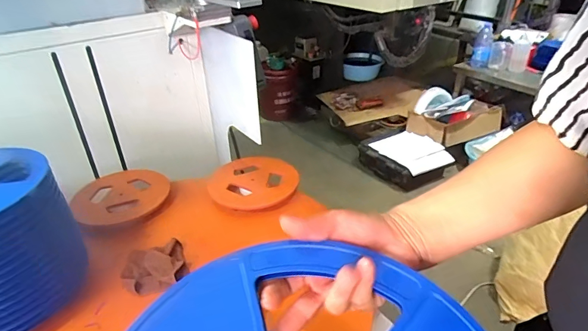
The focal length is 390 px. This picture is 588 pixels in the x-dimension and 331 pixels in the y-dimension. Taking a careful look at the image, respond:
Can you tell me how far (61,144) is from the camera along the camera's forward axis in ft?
3.821

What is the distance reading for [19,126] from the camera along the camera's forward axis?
1.104 m

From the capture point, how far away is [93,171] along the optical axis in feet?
3.992

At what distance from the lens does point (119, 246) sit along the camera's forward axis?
1008 millimetres

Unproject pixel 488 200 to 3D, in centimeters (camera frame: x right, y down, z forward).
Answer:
(17.0, 3.1, 34.1)

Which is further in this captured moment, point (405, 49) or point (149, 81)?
point (405, 49)

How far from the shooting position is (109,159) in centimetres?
138.1

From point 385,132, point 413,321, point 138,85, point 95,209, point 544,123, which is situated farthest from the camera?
point 385,132

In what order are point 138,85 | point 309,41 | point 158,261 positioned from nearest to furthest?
point 158,261 → point 138,85 → point 309,41

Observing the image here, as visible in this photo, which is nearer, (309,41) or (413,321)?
(413,321)

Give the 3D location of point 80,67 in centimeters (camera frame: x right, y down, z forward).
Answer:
(-63.1, -28.9, 115.5)

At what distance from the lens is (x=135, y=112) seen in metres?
1.335

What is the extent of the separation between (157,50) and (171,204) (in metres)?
0.492

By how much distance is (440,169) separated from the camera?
2046 millimetres

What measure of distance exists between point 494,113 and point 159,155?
1.802 metres

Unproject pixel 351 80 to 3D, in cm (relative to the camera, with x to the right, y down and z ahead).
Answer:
(41.0, -60.5, 279.1)

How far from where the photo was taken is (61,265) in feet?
2.750

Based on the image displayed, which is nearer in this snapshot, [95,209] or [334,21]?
[95,209]

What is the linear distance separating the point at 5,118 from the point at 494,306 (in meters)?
1.641

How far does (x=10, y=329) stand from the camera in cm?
76.0

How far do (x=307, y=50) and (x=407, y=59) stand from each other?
0.660 meters

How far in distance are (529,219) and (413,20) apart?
249.3cm

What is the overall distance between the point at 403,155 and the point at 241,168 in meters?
1.105
